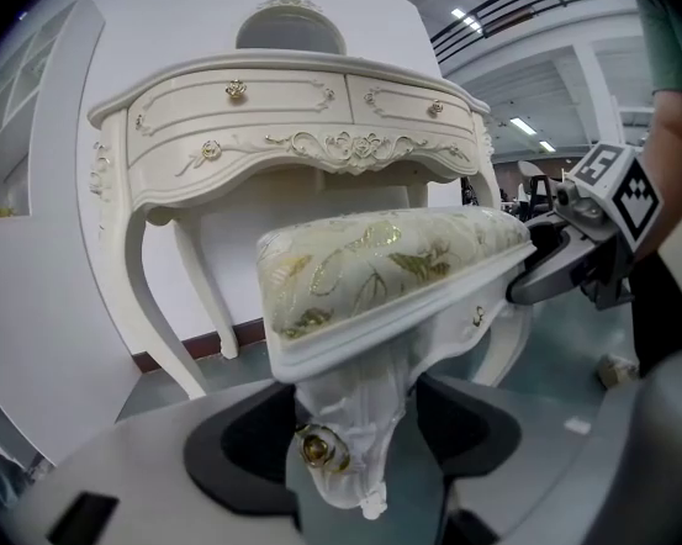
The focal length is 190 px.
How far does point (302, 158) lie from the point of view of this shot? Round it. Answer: ~29 cm.
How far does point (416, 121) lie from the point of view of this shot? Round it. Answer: ~33 cm.
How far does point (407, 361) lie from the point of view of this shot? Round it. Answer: ~8 cm.
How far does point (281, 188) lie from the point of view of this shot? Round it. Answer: ~60 cm.
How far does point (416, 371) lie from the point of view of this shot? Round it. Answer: ~8 cm.
